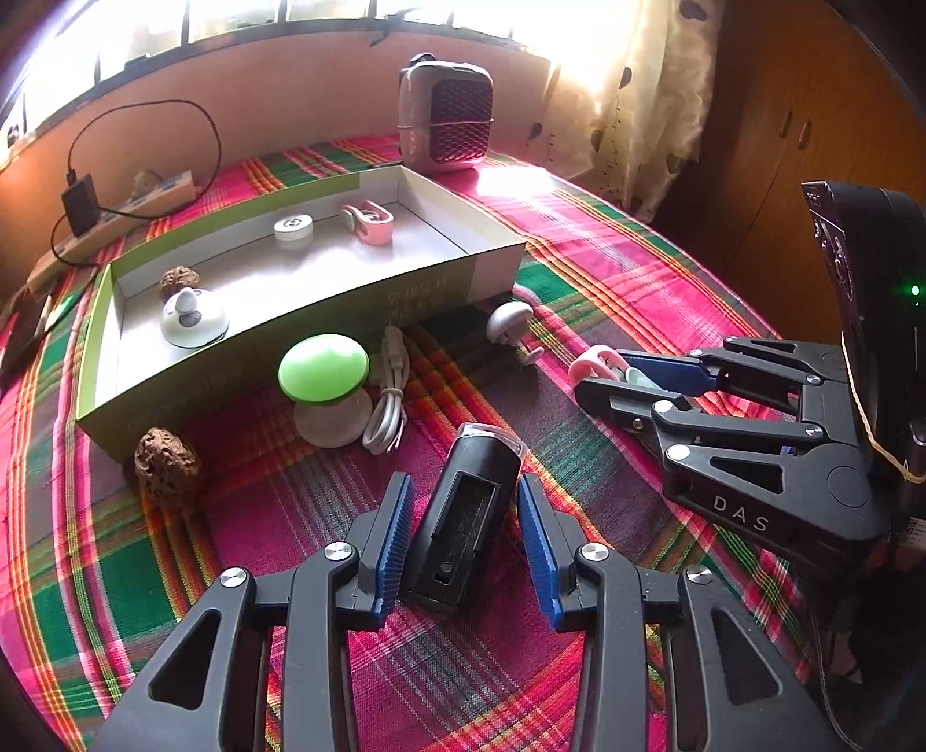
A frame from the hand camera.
width of the black lamp @ column 469, row 509 (meters):
0.024
the black lamp @ column 469, row 509 distance from viewpoint (meters):
0.107
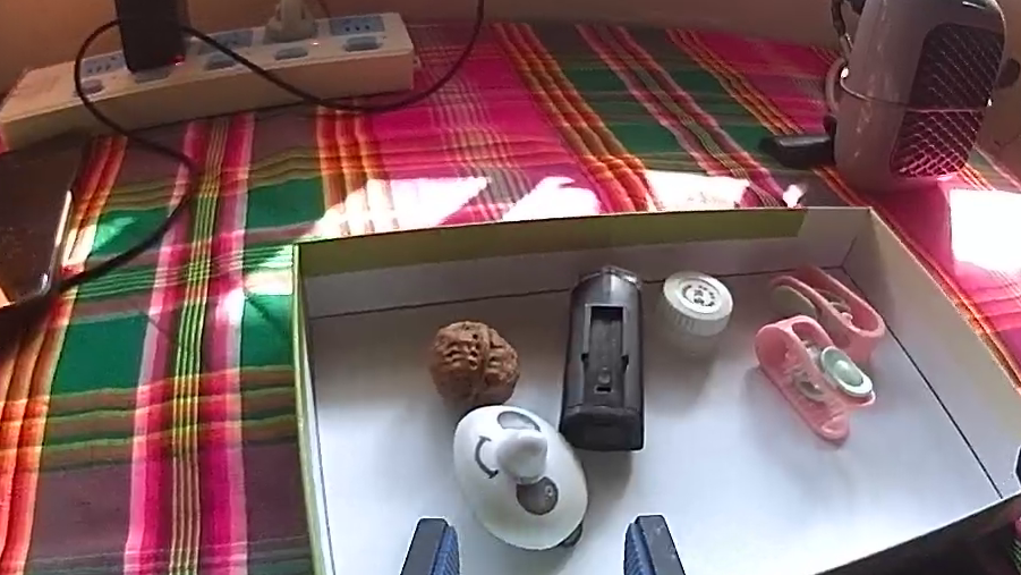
the white panda toy @ column 522, row 464 distance from viewpoint (meters):
0.186
